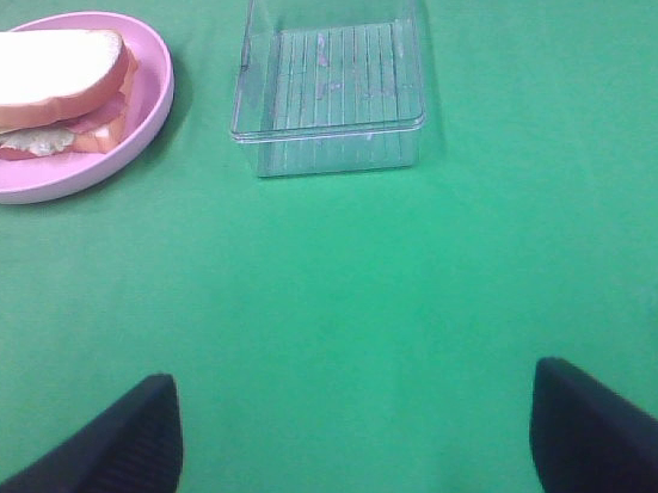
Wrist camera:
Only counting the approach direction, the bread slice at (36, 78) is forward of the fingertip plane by 37.2 centimetres.
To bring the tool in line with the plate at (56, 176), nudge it left.
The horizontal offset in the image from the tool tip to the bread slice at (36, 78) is 22.3 centimetres left.
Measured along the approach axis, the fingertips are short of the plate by 34.4 centimetres.
